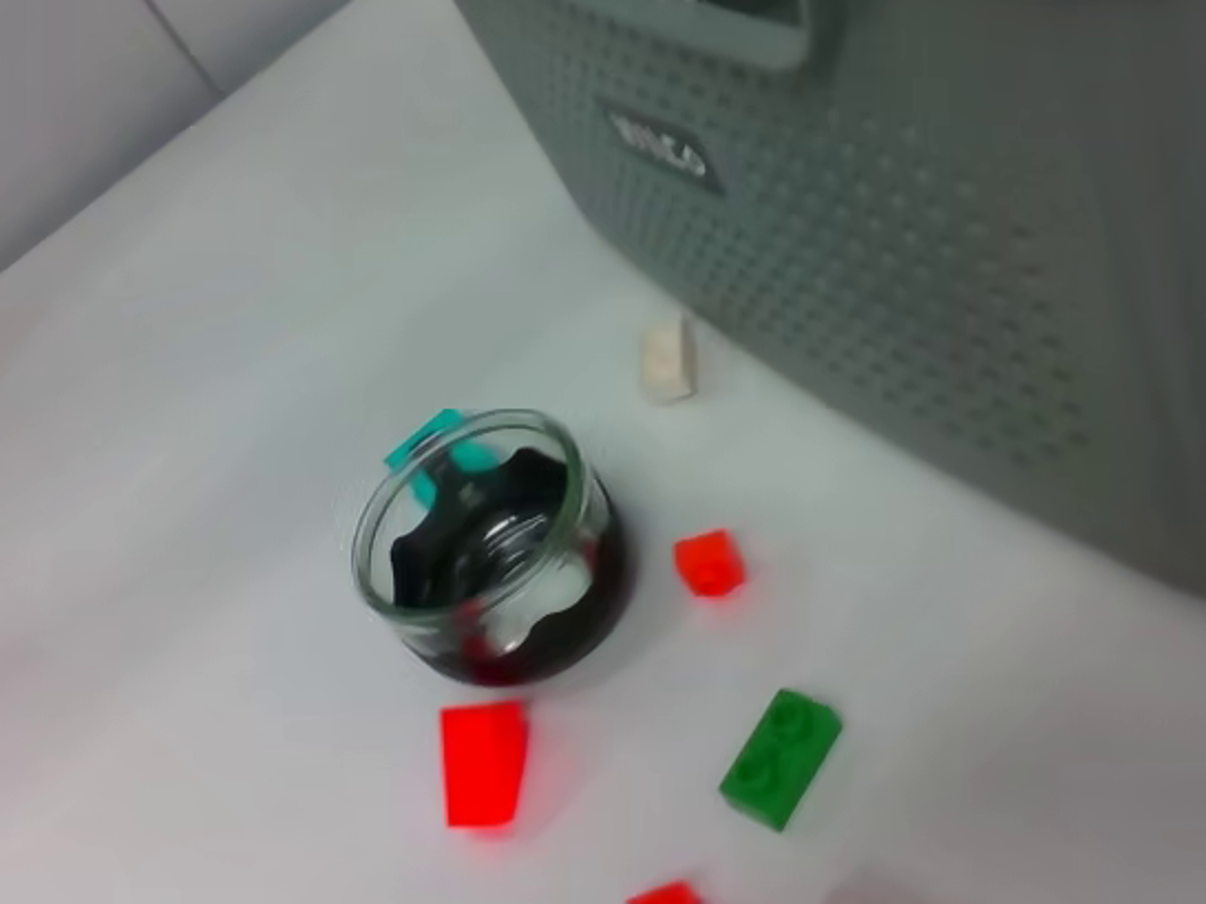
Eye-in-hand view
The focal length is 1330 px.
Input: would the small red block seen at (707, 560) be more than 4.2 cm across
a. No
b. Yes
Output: a
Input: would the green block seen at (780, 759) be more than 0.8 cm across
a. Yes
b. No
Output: a
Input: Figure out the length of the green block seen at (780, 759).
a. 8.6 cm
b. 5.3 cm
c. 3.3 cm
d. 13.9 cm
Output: c
